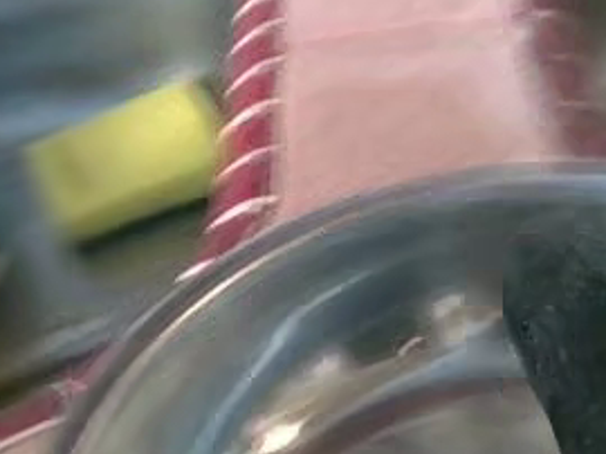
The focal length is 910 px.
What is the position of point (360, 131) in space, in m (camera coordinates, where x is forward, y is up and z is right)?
(0.216, 0.023, 0.013)

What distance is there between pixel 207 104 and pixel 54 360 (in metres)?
0.147

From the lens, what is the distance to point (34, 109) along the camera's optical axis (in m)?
0.475

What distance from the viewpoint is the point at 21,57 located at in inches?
18.08

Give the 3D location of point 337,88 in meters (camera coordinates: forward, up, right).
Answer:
(0.229, 0.035, 0.008)

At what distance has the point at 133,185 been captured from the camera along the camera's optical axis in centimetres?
42.5

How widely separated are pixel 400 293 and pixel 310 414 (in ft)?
0.079

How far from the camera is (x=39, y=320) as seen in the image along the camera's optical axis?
16.07 inches

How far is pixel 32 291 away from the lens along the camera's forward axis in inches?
16.48

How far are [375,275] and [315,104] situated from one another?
88 mm

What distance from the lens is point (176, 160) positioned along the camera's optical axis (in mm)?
429

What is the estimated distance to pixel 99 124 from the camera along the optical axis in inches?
17.73

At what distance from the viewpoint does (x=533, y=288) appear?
10.3 centimetres

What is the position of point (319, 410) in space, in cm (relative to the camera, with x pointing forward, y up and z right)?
(14.9, -2.9, 0.2)

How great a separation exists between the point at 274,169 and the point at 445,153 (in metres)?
0.038

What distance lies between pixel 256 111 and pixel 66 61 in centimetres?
26.3

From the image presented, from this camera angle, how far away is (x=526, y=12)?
24.3 cm
